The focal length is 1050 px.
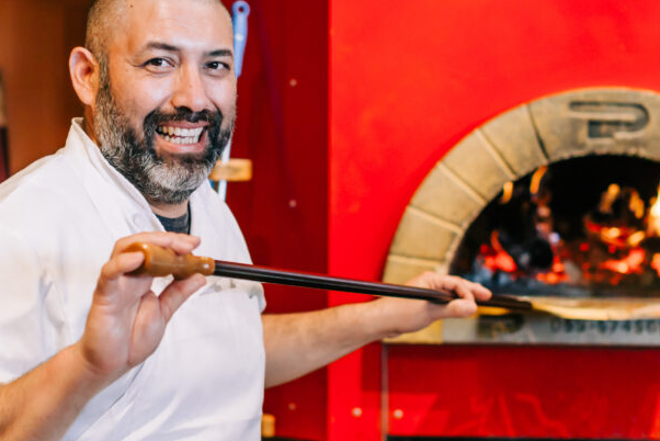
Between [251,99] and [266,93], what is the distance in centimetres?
6

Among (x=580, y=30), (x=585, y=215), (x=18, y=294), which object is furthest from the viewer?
(x=585, y=215)

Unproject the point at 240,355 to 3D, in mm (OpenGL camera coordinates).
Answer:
(-148, -226, -1751)

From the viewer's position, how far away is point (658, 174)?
2.97 m

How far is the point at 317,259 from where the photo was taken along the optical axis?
2.60 metres

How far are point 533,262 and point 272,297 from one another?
73 centimetres

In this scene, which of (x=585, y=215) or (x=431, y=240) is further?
(x=585, y=215)

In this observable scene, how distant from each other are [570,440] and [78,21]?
2047 mm

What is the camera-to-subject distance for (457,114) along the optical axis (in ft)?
8.33

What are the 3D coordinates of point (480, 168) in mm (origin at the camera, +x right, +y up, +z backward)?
(358, 123, -2475)

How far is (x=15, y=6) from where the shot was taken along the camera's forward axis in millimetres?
3332

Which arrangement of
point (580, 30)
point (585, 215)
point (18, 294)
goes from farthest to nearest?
1. point (585, 215)
2. point (580, 30)
3. point (18, 294)

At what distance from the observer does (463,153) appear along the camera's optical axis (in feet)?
8.14

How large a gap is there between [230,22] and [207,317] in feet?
1.57

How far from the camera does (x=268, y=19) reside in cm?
272

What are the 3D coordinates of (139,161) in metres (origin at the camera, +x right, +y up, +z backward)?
(-0.30, 0.09, -1.66)

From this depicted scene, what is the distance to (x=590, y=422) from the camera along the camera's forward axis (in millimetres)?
2519

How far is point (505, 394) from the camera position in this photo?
2.54m

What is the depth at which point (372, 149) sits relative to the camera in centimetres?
256

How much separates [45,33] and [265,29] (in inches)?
39.1

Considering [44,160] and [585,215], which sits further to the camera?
[585,215]

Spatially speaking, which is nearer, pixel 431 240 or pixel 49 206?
pixel 49 206

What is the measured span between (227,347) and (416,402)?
957 millimetres
